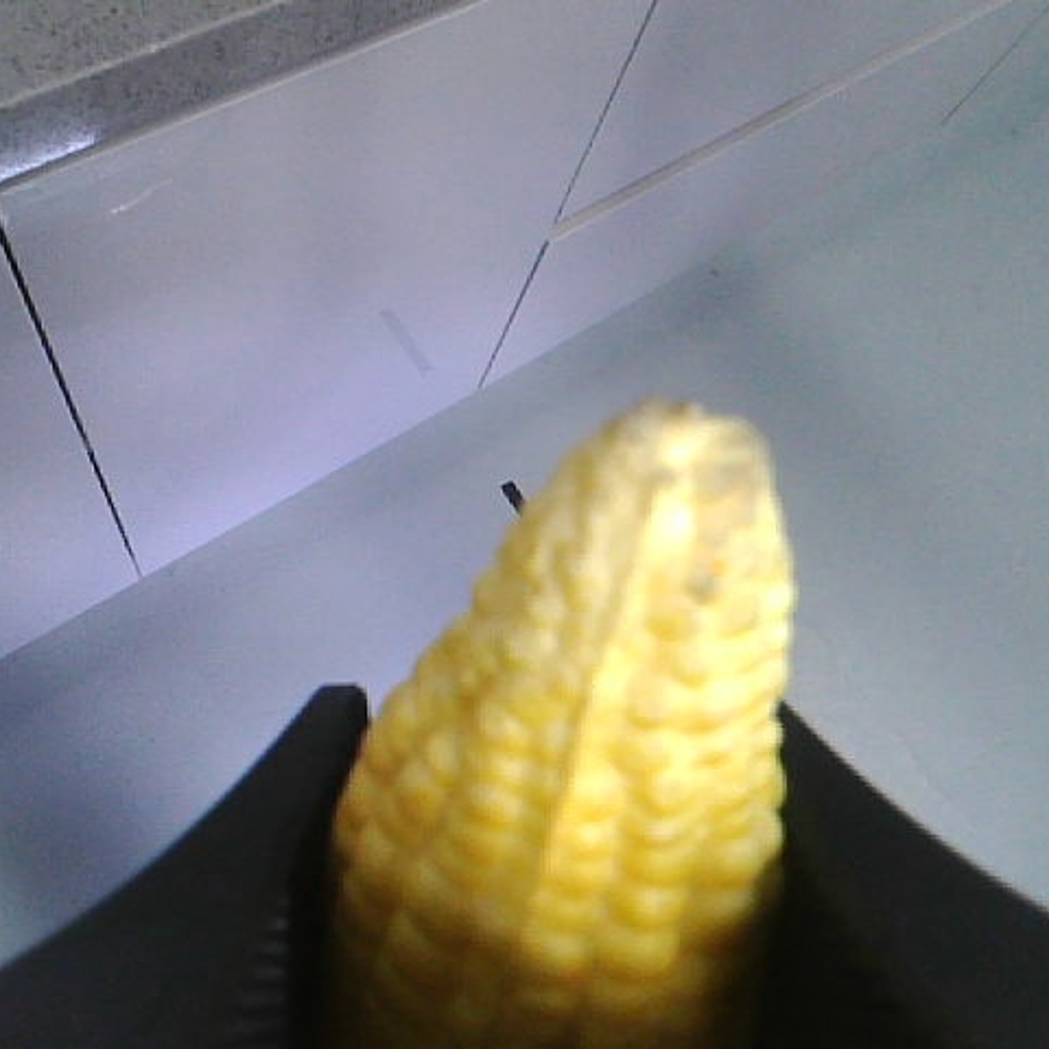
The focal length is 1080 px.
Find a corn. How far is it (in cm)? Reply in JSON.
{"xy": [560, 829], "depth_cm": 8.5}
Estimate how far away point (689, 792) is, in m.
0.09
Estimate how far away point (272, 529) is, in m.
1.25
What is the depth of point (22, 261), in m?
0.51
